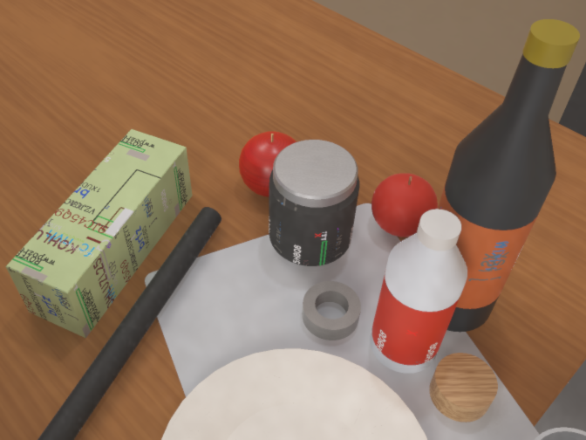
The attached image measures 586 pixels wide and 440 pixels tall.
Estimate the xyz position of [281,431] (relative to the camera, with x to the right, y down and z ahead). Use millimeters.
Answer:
(-10, 180, 545)

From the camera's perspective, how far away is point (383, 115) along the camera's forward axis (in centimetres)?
83.0

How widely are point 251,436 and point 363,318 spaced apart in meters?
0.160

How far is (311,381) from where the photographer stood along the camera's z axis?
1.870 feet

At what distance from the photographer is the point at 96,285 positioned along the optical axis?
0.588m

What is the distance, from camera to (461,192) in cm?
50.4

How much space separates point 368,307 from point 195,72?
1.425 ft

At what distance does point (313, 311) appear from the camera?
608mm

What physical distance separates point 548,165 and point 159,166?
0.366m

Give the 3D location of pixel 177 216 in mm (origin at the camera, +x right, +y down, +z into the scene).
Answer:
(-129, -3, 707)

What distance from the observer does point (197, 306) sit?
62.9 centimetres

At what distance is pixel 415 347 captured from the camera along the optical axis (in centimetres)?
55.5

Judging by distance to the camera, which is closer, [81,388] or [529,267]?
[81,388]

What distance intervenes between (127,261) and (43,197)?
164mm

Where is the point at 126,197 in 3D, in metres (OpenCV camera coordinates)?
(-0.164, -0.022, 0.620)

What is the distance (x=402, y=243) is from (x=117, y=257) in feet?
0.891

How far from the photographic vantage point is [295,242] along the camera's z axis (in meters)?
0.636

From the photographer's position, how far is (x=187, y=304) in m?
0.631

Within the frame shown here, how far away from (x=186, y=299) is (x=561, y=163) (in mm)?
471
